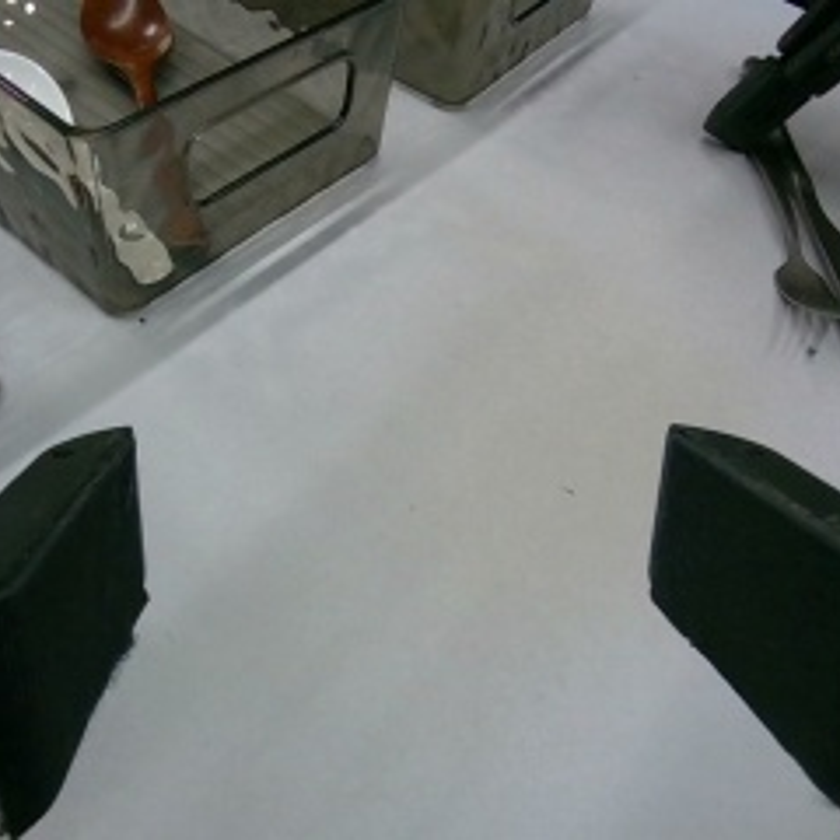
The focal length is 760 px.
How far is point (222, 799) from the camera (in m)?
0.187
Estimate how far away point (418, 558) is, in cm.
23.0
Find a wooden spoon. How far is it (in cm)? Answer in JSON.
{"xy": [134, 50], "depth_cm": 33.6}
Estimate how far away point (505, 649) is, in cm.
21.7
